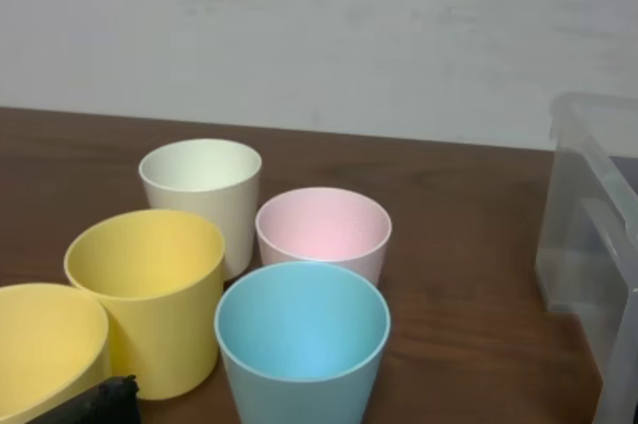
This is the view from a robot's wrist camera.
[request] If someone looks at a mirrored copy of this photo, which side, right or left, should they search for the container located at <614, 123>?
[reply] left
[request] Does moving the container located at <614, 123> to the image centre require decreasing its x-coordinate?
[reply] yes
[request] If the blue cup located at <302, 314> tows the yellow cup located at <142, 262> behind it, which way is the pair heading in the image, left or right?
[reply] right
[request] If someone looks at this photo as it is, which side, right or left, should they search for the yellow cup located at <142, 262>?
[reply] left
